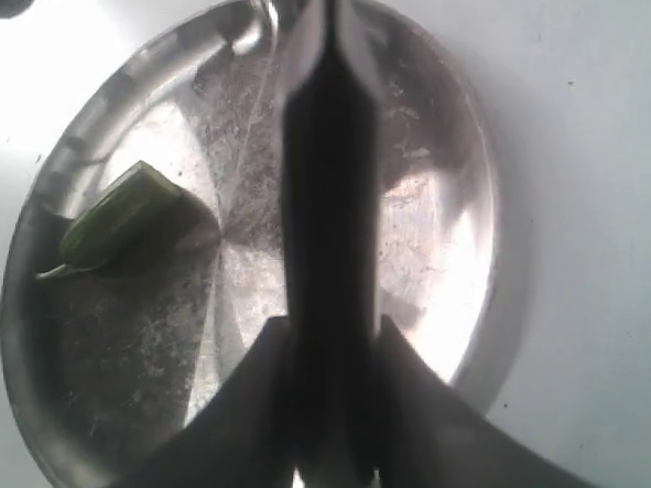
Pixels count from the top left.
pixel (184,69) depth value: 30.8cm.
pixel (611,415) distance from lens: 19.0cm.
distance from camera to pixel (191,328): 25.4cm.
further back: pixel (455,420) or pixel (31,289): Pixel (31,289).
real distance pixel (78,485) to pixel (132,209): 12.6cm.
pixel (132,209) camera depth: 26.9cm.
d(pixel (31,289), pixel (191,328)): 10.9cm.
